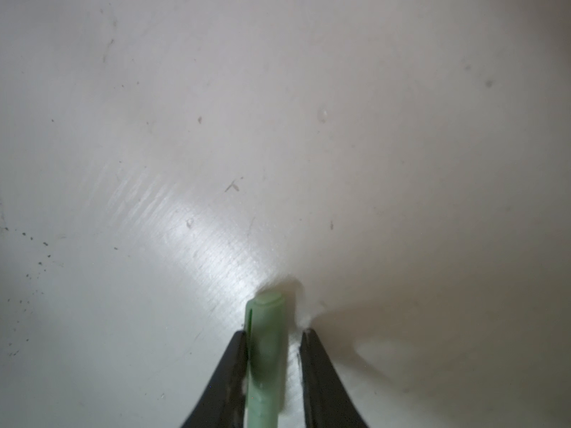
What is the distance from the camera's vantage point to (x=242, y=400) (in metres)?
0.088

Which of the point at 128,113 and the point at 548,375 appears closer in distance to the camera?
the point at 548,375

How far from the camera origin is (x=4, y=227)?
0.450 feet

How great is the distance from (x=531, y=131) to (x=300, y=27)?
0.250ft

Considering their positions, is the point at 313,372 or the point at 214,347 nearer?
the point at 313,372

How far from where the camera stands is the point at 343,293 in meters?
0.094

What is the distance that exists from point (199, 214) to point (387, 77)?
0.278ft

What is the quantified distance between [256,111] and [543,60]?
8.5 centimetres

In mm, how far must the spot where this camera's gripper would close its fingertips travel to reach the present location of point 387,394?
48

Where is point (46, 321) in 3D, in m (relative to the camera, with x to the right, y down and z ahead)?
(-0.146, 0.061, 0.141)

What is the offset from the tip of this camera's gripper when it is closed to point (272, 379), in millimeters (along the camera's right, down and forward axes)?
(0, 14, 2)

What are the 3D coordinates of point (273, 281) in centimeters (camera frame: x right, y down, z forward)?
(-0.5, 2.6, 10.0)

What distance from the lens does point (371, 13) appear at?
2.99 inches

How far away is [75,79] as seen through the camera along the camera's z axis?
10.7 centimetres

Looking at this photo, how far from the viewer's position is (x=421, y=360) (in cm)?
9.1

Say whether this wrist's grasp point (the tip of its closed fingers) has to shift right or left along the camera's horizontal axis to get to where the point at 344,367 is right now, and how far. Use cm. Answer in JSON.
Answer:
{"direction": "right", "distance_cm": 2.9}

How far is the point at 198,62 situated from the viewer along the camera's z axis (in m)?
0.091

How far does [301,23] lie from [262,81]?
0.071ft

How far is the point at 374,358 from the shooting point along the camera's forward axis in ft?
0.312

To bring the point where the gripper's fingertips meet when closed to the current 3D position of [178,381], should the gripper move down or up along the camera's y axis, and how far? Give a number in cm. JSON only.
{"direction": "down", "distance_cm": 3.1}

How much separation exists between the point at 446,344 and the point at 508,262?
1.29 inches

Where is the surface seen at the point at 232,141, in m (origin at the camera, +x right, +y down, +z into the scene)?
(-0.021, -0.027, 0.093)

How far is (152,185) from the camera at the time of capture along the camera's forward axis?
0.105 metres

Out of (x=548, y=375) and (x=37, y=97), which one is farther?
(x=37, y=97)

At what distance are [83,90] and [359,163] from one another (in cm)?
12.8
